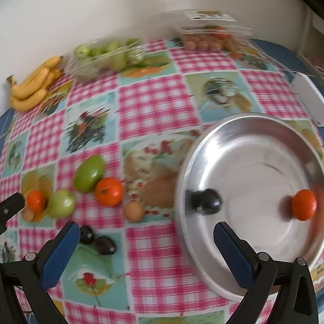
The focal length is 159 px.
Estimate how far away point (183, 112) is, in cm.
22.1
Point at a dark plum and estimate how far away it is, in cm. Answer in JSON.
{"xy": [208, 202], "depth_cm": 15.9}
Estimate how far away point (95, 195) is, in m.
0.191
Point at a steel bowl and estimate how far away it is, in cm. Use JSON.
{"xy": [258, 215], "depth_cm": 15.7}
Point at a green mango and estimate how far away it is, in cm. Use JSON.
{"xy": [89, 173], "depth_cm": 19.4}
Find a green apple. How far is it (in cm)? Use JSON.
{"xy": [61, 203], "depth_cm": 19.1}
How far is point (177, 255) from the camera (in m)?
0.169
